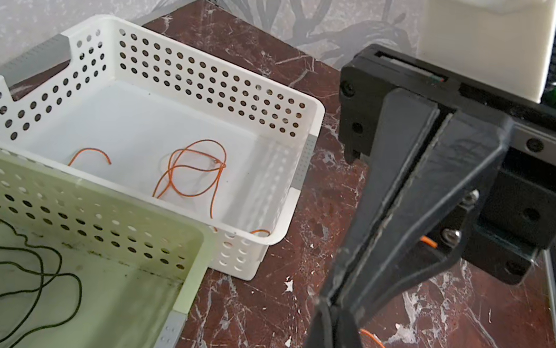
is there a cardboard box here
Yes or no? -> No
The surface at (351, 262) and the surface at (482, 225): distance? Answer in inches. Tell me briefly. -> Roughly 2.9 inches in a straight line.
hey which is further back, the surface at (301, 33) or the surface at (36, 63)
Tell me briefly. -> Probably the surface at (301, 33).
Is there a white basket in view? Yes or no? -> Yes
